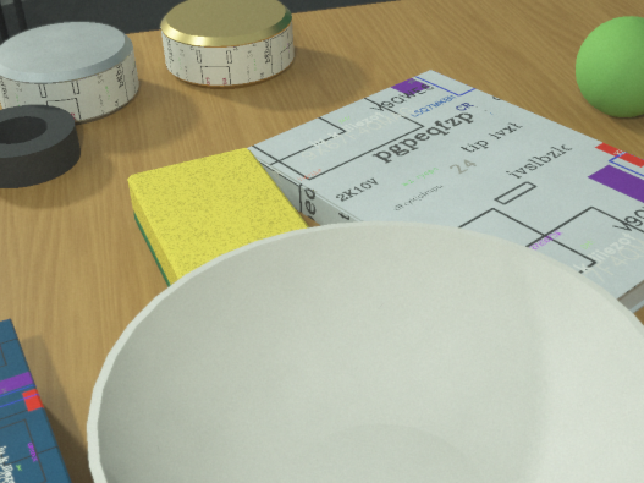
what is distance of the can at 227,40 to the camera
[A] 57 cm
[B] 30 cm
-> [A]
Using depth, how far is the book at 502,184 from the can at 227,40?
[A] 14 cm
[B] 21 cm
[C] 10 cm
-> [B]
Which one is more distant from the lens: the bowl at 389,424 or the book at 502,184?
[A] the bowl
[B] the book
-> [B]
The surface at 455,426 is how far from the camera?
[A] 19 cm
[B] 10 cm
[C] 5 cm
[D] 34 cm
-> [D]
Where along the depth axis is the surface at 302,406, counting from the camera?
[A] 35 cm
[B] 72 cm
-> [A]
